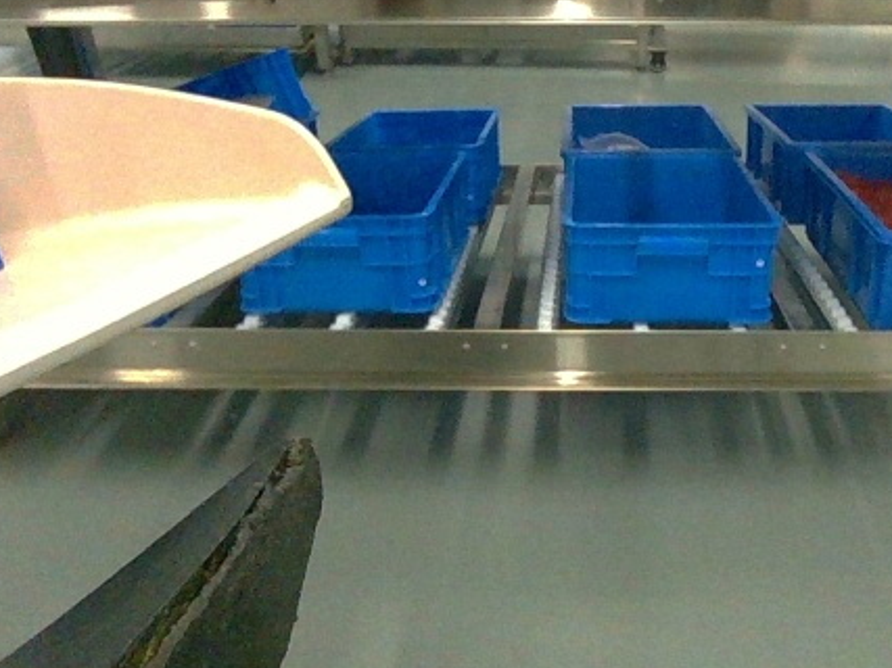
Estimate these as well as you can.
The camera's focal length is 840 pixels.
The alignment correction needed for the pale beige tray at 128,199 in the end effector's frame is 172 millimetres left and 54 millimetres down.
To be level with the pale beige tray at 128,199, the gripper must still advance 199 millimetres.
